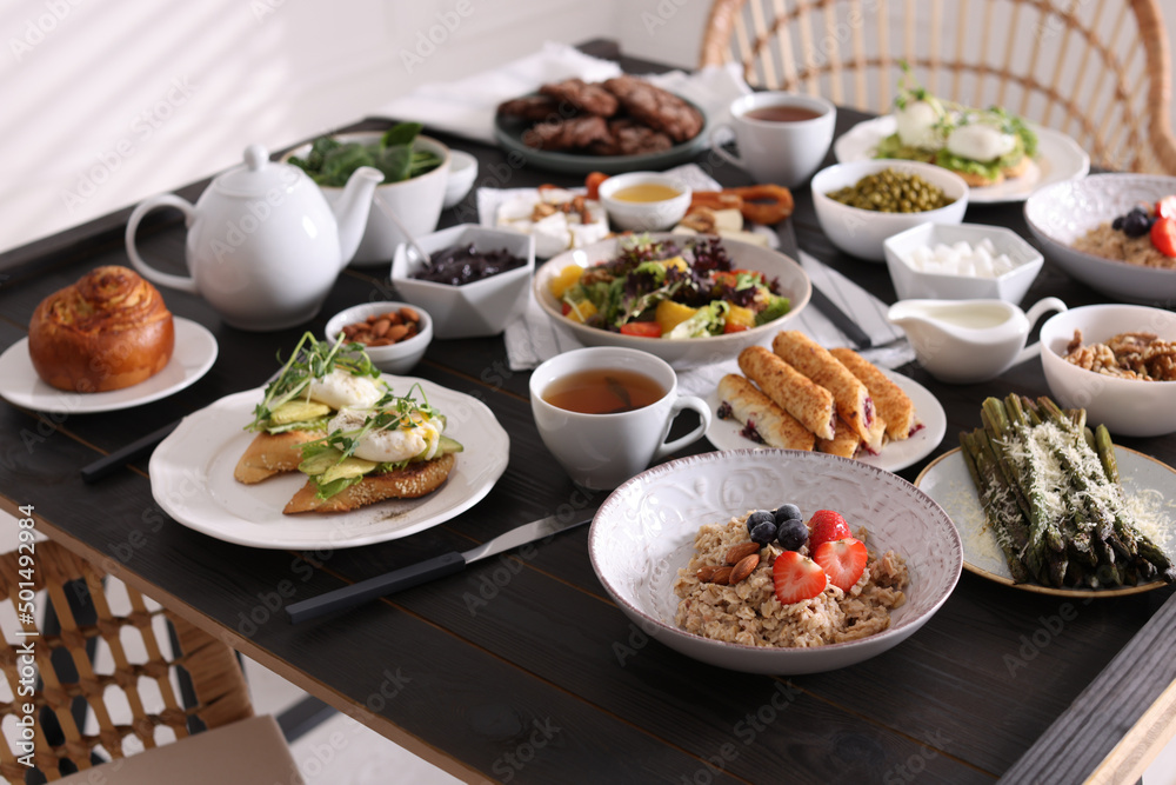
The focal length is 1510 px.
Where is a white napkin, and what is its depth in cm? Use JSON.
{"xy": [541, 70], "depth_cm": 162.5}
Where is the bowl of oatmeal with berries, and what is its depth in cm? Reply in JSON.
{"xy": [775, 559], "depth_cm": 81.6}
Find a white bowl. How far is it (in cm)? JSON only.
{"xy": [764, 481], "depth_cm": 88.9}
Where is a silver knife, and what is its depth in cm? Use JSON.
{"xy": [425, 570], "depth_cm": 87.1}
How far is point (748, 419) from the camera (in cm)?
98.4
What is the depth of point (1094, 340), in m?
1.042
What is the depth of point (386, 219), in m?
1.232
